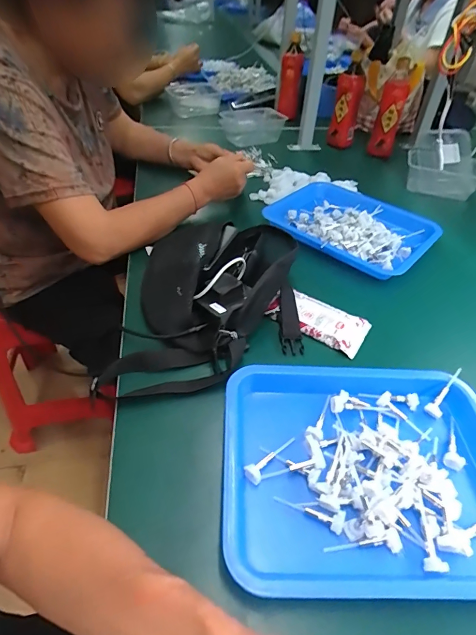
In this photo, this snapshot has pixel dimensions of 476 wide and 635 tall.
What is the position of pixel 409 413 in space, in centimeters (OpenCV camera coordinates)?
(20.1, 11.2, 45.0)

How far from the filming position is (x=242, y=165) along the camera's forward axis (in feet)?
2.374

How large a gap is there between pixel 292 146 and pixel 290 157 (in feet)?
0.094

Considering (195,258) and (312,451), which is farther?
(195,258)

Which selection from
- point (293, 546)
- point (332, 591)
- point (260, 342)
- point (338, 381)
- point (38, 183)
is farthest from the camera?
point (38, 183)

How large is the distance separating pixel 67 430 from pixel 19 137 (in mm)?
962

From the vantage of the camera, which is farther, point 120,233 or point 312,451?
point 120,233

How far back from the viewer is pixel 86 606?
0.265 metres

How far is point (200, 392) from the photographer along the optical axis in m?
0.449

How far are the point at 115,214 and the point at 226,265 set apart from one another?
22.2 centimetres

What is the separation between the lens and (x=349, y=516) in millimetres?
357

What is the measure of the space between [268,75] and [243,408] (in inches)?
58.65

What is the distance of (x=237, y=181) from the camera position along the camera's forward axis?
2.395 feet

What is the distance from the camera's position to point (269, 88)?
1.525 m

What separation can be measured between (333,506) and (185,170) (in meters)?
0.776

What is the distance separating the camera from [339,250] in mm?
657

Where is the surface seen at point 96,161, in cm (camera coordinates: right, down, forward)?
(-28.0, -30.8, 76.1)

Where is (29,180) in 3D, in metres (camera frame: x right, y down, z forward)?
(-0.309, -0.203, 0.570)

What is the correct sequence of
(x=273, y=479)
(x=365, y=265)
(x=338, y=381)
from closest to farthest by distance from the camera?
(x=273, y=479) < (x=338, y=381) < (x=365, y=265)

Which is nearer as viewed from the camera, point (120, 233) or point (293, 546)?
point (293, 546)

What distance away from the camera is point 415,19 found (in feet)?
6.249

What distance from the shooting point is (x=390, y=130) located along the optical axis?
1.016 m

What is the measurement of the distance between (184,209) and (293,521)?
0.553m
